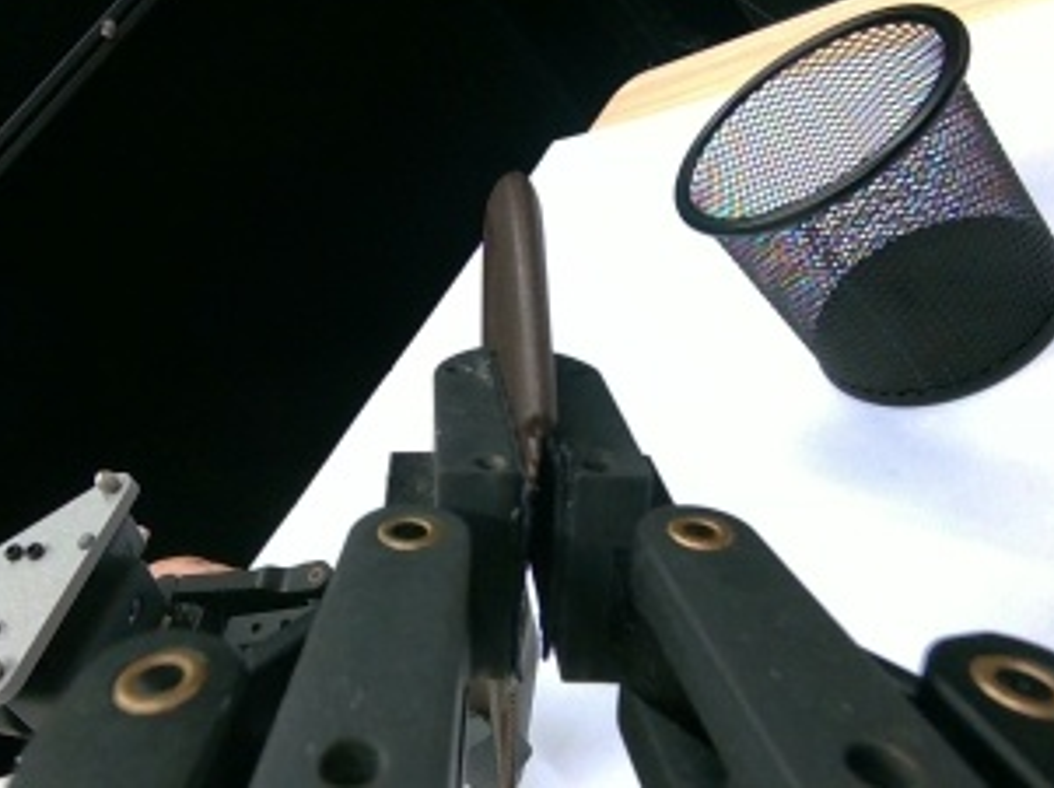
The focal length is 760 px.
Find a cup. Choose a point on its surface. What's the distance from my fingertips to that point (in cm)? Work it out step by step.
Where the fingertips would meet: at (507, 410), depth ≈ 11.2 cm
Cup: at (877, 211), depth ≈ 20.7 cm
Forward = object depth − fingertip depth = 20.7 − 11.2 = 9.5 cm
Right of the fingertips ≈ 10.9 cm
Down from the fingertips ≈ -4.9 cm
Total distance = √(forward² + right² + down²) = √(9.5² + 10.9² + (-4.9)²) = 15.3 cm
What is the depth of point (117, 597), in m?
0.214
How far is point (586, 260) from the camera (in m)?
0.482
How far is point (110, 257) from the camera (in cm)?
112.6
